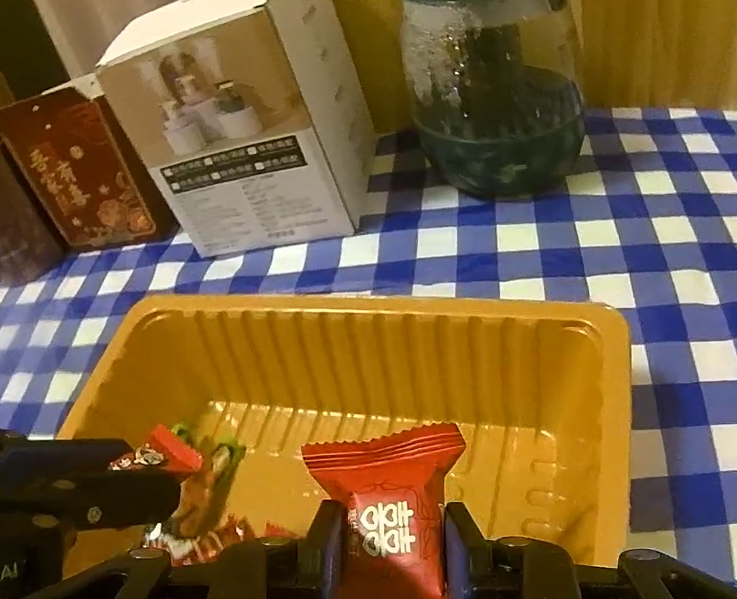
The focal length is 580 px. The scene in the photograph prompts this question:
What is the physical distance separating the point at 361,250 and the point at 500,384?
6.90 inches

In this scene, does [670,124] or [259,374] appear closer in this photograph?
[259,374]

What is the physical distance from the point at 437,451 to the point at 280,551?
59 mm

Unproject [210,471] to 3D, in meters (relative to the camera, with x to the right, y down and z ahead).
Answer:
(-0.087, 0.092, 0.300)

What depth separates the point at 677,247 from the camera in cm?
35.1

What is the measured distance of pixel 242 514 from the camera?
0.292 metres

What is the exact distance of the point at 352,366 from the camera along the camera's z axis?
302mm

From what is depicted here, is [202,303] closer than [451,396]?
No

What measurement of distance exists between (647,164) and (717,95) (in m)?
0.135

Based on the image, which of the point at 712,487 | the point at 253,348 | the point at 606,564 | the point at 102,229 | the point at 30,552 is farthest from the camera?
the point at 102,229

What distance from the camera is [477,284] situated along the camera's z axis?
14.52 inches

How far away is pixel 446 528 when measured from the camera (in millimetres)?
118

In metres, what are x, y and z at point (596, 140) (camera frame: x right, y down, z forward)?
(0.189, -0.138, 0.455)

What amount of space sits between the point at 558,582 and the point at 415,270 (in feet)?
1.062

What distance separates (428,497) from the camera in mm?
130

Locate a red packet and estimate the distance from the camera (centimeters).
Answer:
(390, 532), 12.4 centimeters

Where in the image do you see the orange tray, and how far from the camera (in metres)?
(617,398), 0.214 metres

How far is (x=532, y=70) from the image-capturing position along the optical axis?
13.46 inches

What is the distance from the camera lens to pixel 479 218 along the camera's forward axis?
413 mm
